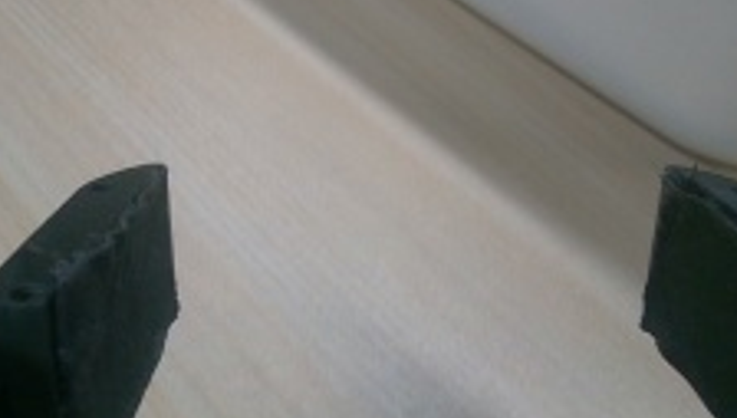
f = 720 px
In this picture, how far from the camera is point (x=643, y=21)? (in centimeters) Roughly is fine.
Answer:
16
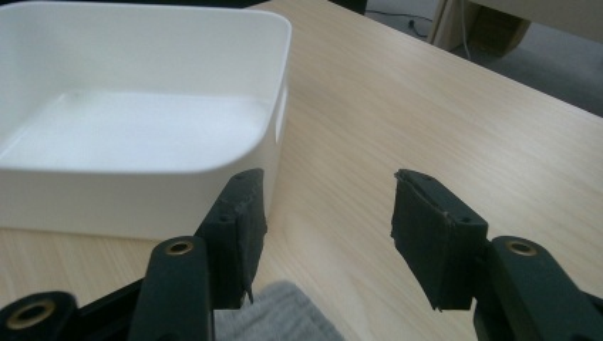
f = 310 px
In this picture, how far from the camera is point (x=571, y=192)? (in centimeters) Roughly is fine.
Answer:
27
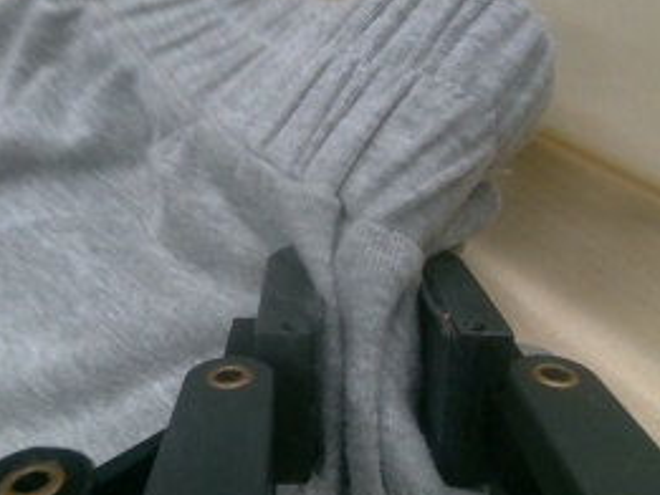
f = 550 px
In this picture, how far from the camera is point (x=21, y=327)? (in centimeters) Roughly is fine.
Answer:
13
